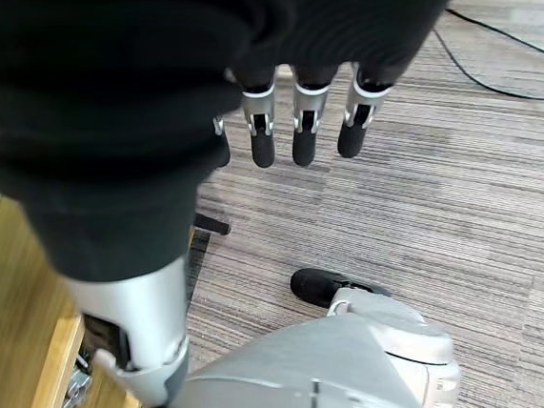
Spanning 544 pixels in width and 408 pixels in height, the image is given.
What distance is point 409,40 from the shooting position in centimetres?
7.1

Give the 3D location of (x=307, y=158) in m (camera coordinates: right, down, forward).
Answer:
(0.023, -0.029, 0.201)

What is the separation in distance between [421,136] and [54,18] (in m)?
0.660

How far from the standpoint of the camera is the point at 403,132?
0.617m

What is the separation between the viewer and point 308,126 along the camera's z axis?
17.7cm

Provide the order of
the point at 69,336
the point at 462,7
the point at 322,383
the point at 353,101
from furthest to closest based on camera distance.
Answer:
the point at 462,7, the point at 69,336, the point at 353,101, the point at 322,383

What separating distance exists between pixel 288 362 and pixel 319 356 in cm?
1.7

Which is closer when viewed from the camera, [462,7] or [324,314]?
[324,314]

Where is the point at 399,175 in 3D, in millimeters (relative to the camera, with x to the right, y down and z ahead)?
(242, -52, 598)

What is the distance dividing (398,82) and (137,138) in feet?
2.298

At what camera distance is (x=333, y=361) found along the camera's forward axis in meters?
0.104

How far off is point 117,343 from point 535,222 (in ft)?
2.188

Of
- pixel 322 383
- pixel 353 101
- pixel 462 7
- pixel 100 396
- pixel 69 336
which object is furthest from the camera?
pixel 462 7

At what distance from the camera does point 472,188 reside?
22.28 inches

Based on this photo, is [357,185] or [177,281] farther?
[357,185]

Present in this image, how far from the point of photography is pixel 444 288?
53.3 centimetres

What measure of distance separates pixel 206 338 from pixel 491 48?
798 mm

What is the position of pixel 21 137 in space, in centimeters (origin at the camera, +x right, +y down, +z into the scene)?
(-3.4, -0.9, 3.9)

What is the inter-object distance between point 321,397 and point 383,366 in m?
0.058

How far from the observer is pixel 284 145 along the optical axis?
2.185 feet

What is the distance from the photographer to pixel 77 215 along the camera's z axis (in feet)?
0.138

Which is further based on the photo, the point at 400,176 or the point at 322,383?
the point at 400,176

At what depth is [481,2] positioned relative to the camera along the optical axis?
64.6 cm
